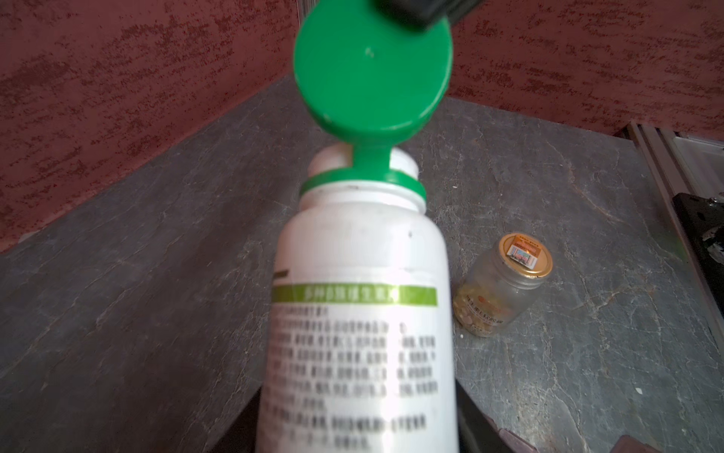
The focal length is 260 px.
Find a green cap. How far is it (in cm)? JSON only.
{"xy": [373, 68], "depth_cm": 6.0}
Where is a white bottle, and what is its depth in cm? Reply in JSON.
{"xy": [358, 390], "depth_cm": 5.0}
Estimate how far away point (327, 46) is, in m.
0.061
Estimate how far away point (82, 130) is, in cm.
32.9
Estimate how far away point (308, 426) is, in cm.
5.0
